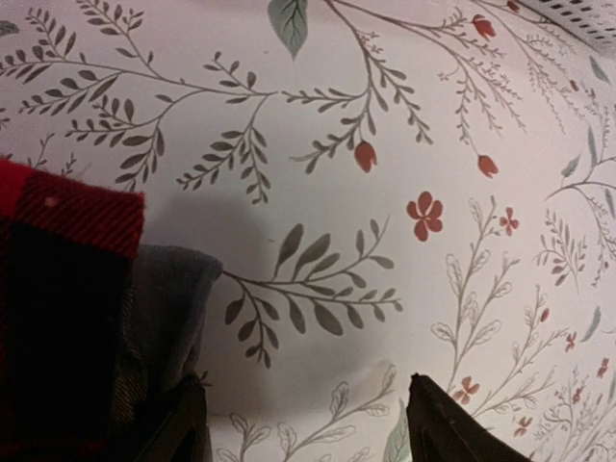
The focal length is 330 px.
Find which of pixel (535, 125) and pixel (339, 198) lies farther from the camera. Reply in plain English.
Seen from the camera, of pixel (535, 125) and pixel (339, 198) the further one is pixel (535, 125).
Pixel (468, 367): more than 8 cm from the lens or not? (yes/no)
Yes
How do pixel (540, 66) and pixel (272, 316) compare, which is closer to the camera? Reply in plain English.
Of pixel (540, 66) and pixel (272, 316), nearest the camera position is pixel (272, 316).
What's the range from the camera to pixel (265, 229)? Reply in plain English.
The camera is separated from pixel (265, 229) by 10.1 cm.
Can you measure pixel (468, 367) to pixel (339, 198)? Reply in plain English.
The actual distance between pixel (468, 367) and pixel (339, 198) is close to 9.0 cm.
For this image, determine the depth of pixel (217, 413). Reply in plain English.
From the viewpoint of this photo, pixel (217, 413) is 9.6 cm away.
